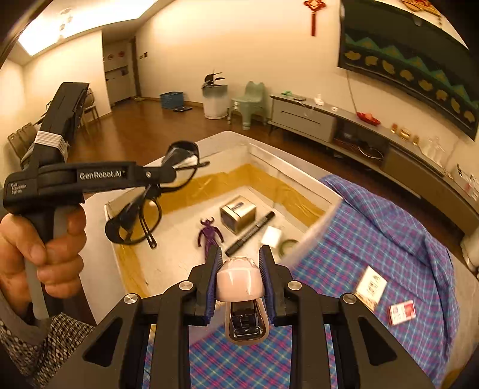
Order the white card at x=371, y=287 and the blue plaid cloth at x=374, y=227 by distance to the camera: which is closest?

The white card

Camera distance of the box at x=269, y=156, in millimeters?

About 336 mm

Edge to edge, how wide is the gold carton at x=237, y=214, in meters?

About 0.067 m

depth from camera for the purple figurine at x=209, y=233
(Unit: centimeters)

About 33.0 cm

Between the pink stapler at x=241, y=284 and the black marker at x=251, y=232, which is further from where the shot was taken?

The black marker

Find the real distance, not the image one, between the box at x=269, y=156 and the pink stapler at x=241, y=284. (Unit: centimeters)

About 28.8 cm

